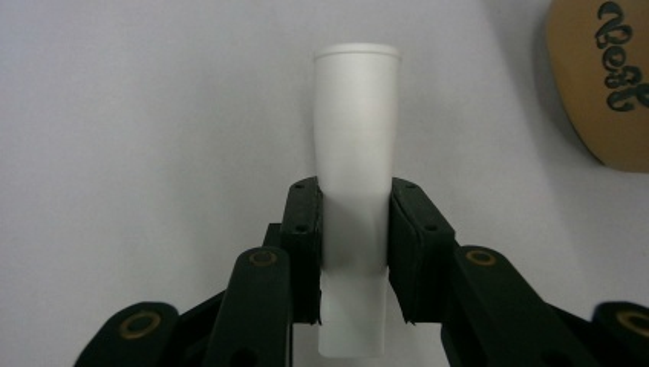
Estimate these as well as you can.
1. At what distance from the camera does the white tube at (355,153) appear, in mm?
Approx. 85 mm
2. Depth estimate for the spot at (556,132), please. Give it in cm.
Approx. 12.9 cm
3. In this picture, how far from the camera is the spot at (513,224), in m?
Approx. 0.128 m
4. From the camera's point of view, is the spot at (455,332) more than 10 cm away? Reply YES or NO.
NO
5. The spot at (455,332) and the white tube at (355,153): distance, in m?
Approx. 0.046 m
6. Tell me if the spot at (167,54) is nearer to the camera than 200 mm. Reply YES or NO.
YES
